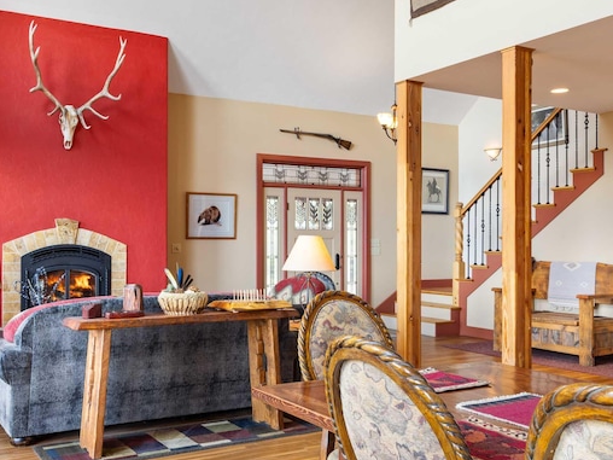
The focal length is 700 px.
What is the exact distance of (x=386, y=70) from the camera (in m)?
9.30

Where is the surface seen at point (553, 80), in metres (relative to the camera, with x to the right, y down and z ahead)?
(1.95, -1.19, 5.65)

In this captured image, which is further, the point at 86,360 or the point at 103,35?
the point at 103,35

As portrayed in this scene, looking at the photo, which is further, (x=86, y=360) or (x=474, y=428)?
(x=86, y=360)

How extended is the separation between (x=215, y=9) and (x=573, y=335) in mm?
5141

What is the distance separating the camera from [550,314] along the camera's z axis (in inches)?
309

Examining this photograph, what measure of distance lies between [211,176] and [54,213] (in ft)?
6.99

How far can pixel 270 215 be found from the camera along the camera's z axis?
931 centimetres

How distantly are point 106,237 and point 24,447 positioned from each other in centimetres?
369

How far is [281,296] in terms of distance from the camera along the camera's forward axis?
6.22 metres

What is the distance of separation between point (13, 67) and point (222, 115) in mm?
2640

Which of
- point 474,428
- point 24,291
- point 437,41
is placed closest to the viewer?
point 474,428

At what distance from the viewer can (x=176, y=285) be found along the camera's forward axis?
4.36 m

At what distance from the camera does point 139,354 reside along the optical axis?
444cm

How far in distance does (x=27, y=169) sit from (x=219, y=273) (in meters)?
2.70

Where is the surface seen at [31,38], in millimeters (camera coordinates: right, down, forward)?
(-2680, -1873, 6803)

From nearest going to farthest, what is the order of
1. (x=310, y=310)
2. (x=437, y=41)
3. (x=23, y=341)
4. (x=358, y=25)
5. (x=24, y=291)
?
(x=310, y=310), (x=23, y=341), (x=437, y=41), (x=24, y=291), (x=358, y=25)

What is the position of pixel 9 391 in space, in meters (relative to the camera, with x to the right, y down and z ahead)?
(-1.77, 0.96, 4.12)

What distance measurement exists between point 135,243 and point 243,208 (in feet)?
5.58

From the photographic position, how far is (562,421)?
1112 mm

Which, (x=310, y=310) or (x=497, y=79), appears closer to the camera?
(x=310, y=310)

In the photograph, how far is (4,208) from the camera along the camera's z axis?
7001mm

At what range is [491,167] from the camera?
34.2ft
